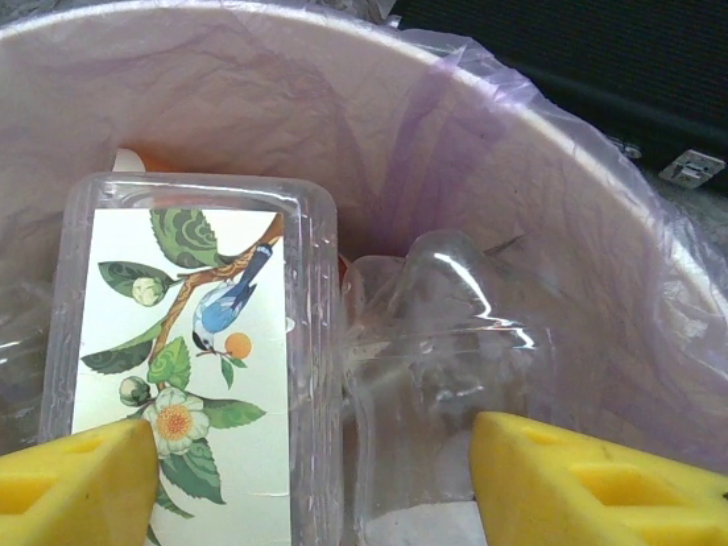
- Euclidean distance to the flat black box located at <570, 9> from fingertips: 0.402 metres
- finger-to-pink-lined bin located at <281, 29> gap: 0.094 metres
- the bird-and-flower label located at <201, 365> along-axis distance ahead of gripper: 0.006 metres
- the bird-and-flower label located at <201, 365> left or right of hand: left
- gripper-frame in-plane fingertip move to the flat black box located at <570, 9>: right: 0.194 metres, then up: 0.070 metres
